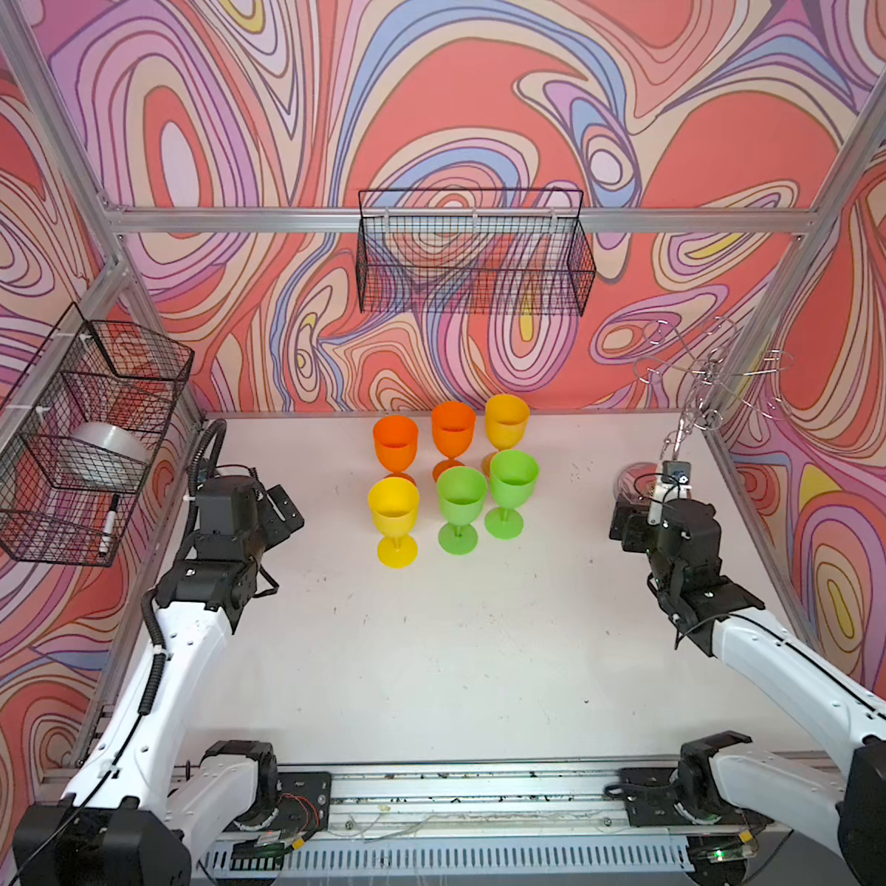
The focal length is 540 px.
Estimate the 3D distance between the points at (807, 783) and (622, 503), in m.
0.375
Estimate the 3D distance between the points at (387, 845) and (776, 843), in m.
0.502
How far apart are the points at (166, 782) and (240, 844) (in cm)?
38.3
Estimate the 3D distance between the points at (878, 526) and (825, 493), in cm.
12.8
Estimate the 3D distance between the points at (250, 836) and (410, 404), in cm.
86.0
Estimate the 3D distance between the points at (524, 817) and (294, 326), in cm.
94.3
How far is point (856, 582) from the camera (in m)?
0.854
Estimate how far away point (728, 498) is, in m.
1.098
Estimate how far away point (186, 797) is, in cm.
52.8
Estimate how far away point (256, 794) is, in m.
0.638
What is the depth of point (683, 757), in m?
0.681
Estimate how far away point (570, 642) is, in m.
0.913
